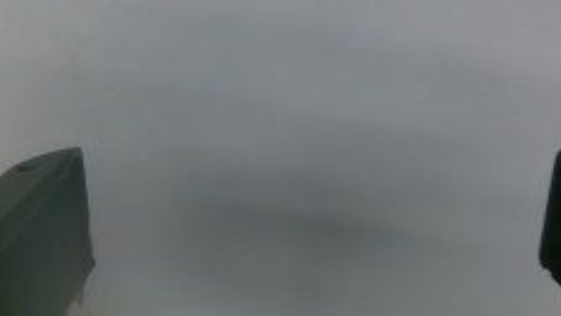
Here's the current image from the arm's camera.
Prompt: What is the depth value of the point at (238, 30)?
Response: 153 millimetres

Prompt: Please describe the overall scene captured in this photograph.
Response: The photograph shows a plain, pale grey surface with soft, blurry shadows across it. Dark gripper fingers intrude at the left and right edges, and no separate object is visible between them.

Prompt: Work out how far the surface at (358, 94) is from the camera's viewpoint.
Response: 164 millimetres

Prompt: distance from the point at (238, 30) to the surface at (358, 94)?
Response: 41 millimetres

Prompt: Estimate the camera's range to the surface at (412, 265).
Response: 188 millimetres

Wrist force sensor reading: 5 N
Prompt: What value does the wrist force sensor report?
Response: The wrist force sensor reports 5 N.

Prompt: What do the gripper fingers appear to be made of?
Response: They appear to be made of a dark plastic or rubber-like material.

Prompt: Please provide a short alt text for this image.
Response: Two dark gripper fingers frame an empty, pale grey surface.

